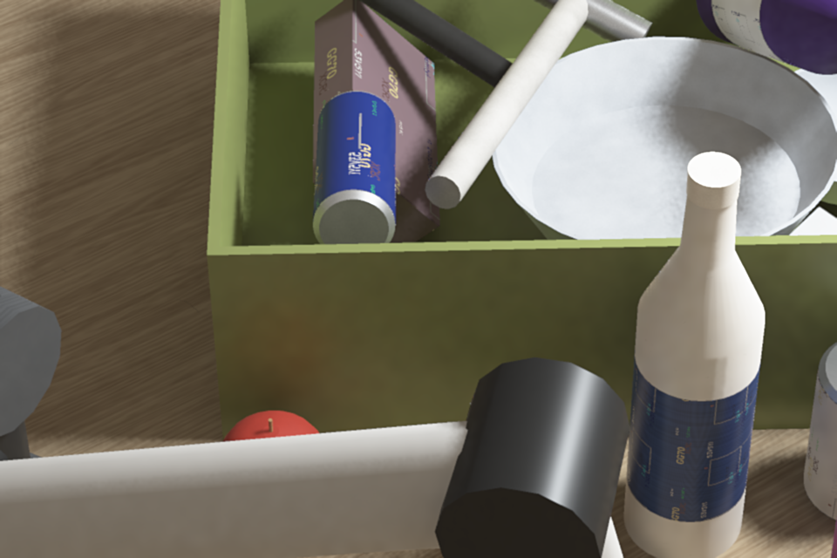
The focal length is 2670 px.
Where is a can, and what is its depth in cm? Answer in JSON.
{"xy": [355, 171], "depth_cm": 172.8}
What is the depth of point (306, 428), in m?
1.71
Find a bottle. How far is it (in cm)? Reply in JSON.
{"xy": [695, 380], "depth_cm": 158.6}
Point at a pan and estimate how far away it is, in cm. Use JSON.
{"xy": [647, 131], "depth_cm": 190.6}
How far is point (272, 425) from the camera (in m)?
1.69
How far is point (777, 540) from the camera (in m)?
1.71
